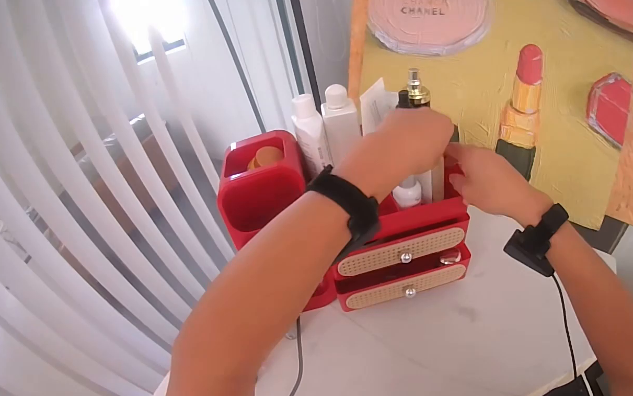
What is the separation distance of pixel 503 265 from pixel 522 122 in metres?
0.432

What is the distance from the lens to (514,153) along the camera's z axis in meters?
0.746

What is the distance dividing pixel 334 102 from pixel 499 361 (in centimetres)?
46.6

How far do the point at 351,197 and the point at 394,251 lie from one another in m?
0.215

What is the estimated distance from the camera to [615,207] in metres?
0.598

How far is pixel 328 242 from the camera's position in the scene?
0.823ft

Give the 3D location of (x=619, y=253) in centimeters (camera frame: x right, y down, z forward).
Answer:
(102.7, 13.4, 71.1)

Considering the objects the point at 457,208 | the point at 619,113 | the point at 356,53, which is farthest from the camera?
the point at 356,53

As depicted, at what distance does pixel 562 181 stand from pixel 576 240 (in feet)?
1.848

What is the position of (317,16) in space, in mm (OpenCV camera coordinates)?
(-17, -691, 1074)

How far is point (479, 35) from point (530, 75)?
176 millimetres

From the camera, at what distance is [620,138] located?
0.534 m

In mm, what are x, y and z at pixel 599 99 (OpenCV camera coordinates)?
(698, -296, 550)

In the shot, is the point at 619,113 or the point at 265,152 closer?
the point at 265,152

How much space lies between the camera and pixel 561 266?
26.2 cm

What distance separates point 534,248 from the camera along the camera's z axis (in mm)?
284

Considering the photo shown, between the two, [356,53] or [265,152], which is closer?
[265,152]

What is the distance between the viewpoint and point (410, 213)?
432 millimetres

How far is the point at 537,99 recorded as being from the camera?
66.2 cm

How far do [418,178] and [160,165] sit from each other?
636 mm

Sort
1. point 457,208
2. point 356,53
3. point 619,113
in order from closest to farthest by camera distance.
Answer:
point 457,208
point 619,113
point 356,53

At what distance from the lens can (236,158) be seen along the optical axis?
47.0 cm
